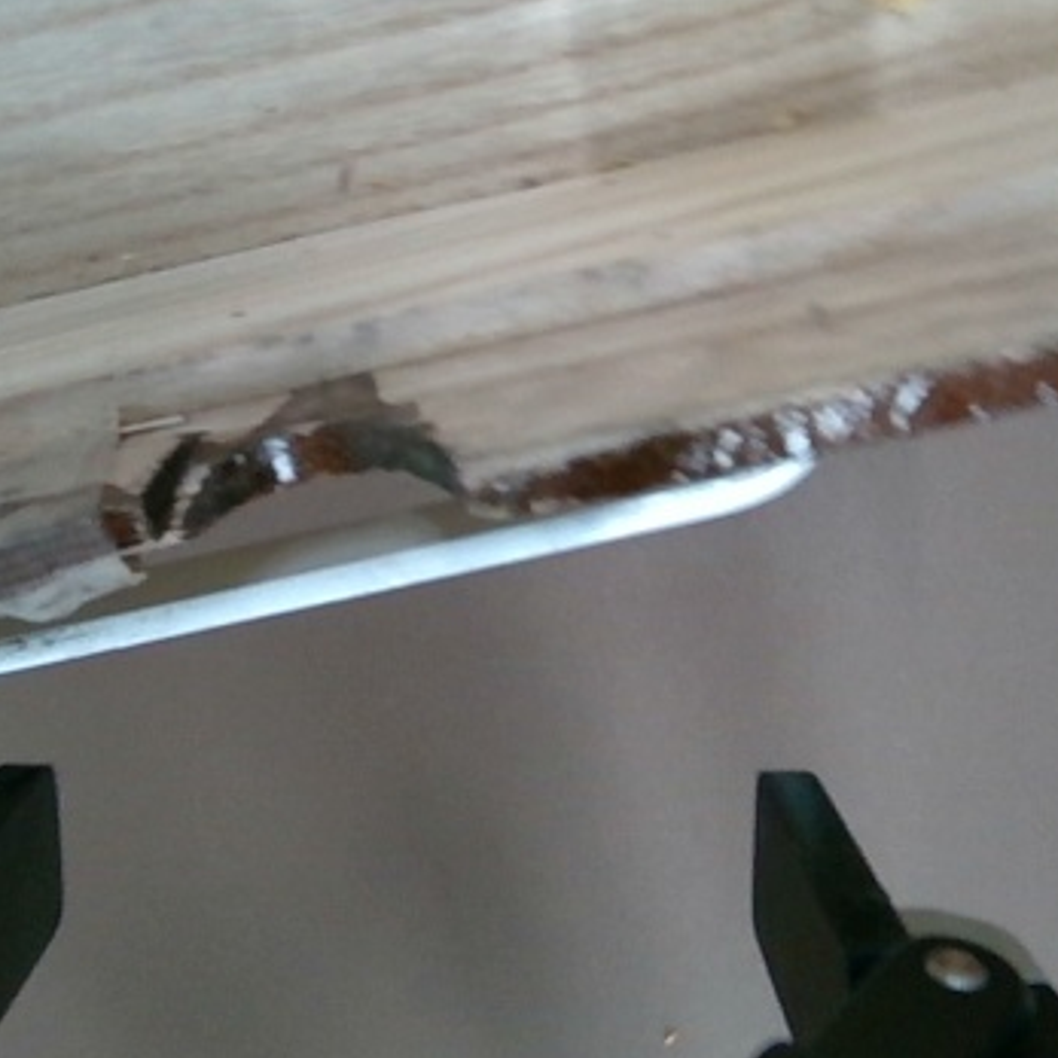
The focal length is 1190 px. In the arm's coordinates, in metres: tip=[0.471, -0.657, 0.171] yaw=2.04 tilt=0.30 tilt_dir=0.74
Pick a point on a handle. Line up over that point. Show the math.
Handle: at (425, 547)
Going straight down, the gripper lands at: (385, 380)
Error right in the picture: about 0.005 m
Error up in the picture: about 0.022 m, ignoring height (the point only appears below the landing spot because of the viewpoint)
Picture right, in the arm's axes = (cos(yaw), sin(yaw)) = (cos(2.04), sin(2.04)) = (-0.452, 0.892)
Picture up, in the arm's axes = (-sin(yaw), cos(yaw)) = (-0.892, -0.452)
Move = error right * picture right + error up * picture up = 0.005 * (-0.452, 0.892) + 0.022 * (-0.892, -0.452) = (-0.022, -0.005) m
New position = tip + move = (0.471, -0.657) + (-0.022, -0.005) = (0.449, -0.662) m
Distance to move = sqrt((-0.022)^2 + (-0.005)^2) = 0.023 m
Lined up already (within 0.02 m)? 0.023 >= 0.02, so no
